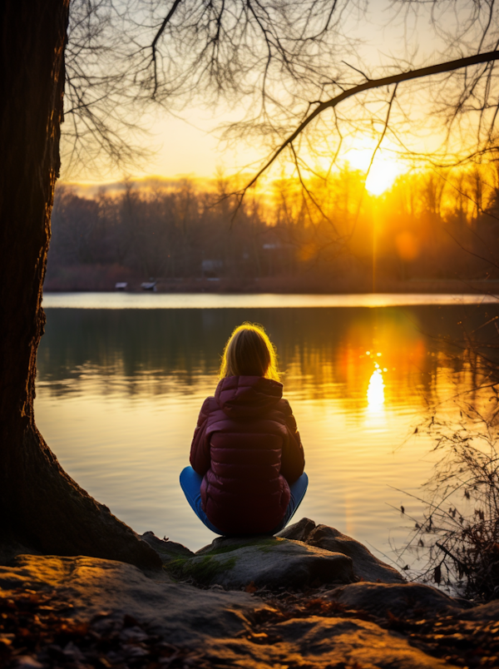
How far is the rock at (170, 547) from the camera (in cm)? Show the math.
Opposite edges: (139, 535), (190, 557)
Actual size ≈ 38.0 cm
Size in the image = sqrt((190 - 139)^2 + (557 - 535)^2) = 56 px
Focal length ≈ 690 px
Depth = focal length * actual size / size in the image = 690 * 38.0 / 56 = 468.2 cm
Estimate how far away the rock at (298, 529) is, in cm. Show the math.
Opposite edges: (277, 537), (310, 519)
Actual size ≈ 27.2 cm
Size in the image = sqrt((310 - 277)^2 + (537 - 519)^2) = 38 px
Depth = focal length * actual size / size in the image = 690 * 27.2 / 38 = 493.9 cm
